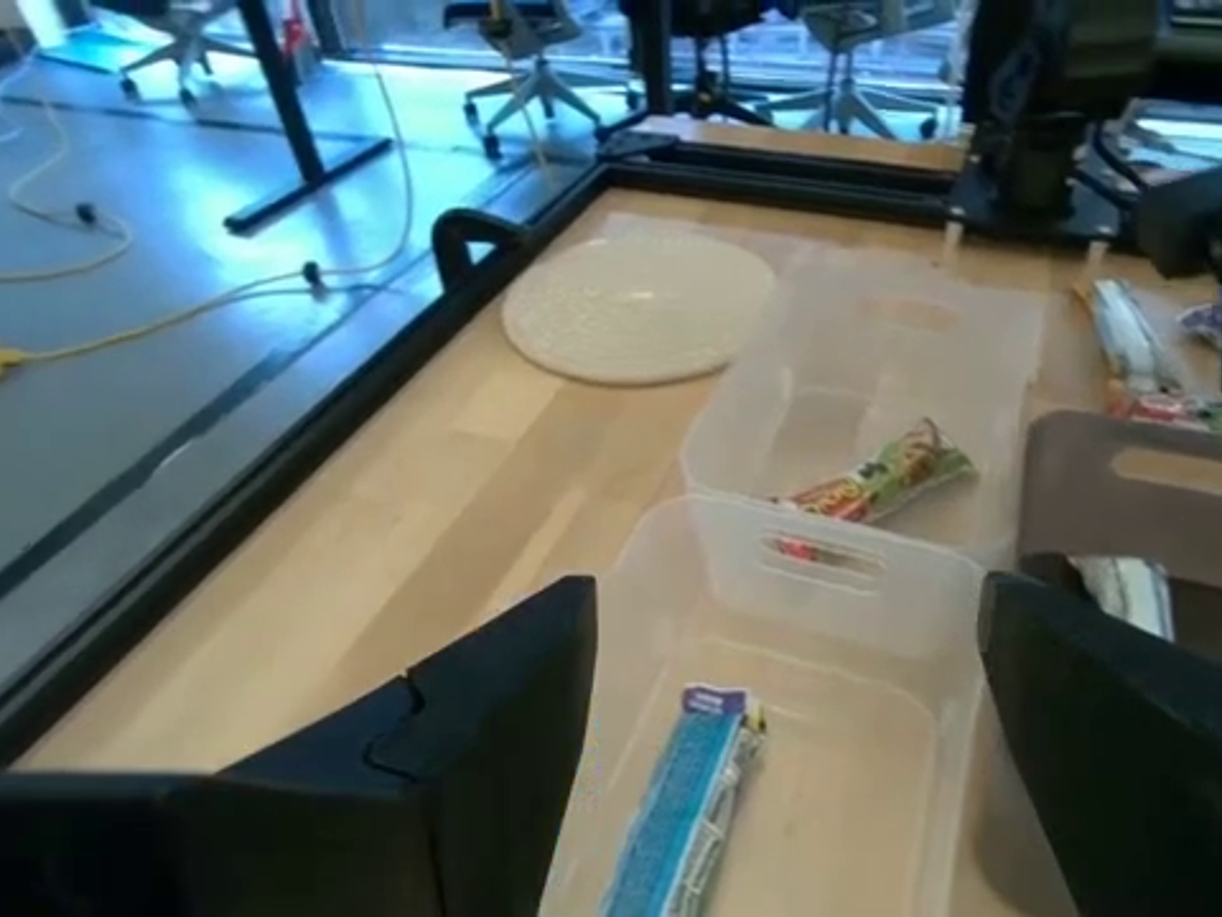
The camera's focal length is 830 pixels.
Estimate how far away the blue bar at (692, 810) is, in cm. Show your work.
Physical size ≈ 3.3 cm
Edges: (646, 793), (729, 824)
Size in pixels = √((729 - 646)² + (824 - 793)²) = 89 px
Depth = focal length · physical size / size in pixels = 830 · 3.3 / 89 = 30.8 cm
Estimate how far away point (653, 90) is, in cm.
267.3
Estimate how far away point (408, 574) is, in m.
0.425
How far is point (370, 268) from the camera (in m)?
2.695
